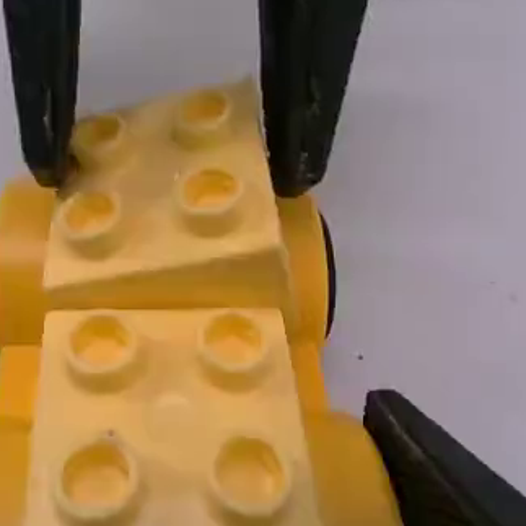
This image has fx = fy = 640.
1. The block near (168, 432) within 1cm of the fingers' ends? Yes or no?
no
